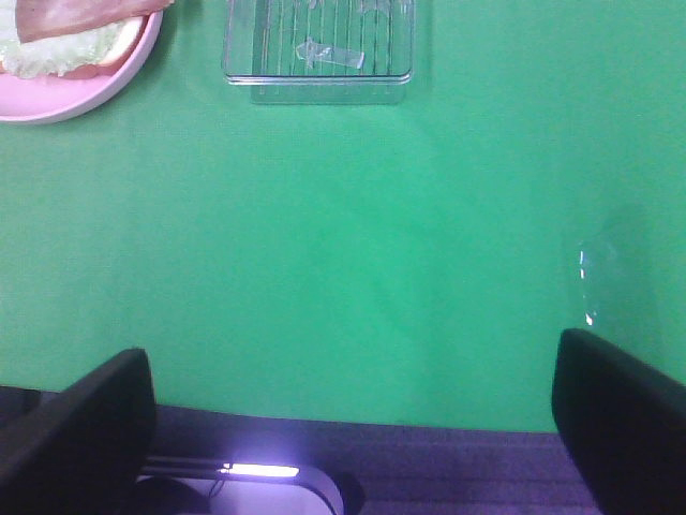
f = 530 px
How far back from pixel 489,27 is pixel 379,475 along the optical axis in inches? Round it. Just the number. 17
Camera-to-pixel 302,215 range in inches? Round it. Just the number. 15
Depth of pixel 361,249 from the viewer in inches? Round it. Just the number. 15
In the actual world, pixel 302,215 is how far from pixel 643,353 in inches? Round it. Just the number. 10
Range to pixel 202,39 in inches? Round it. Just the number. 16
How far does pixel 643,353 lie from the point of view of this shot in inches? Round it. Just the number. 14
Next, the distance between pixel 361,249 and pixel 489,27. I need it in inches. Round it. Just the number. 7
how far away is pixel 18,19 from the camera in this shot
I need it in inches. Round it. Just the number. 15
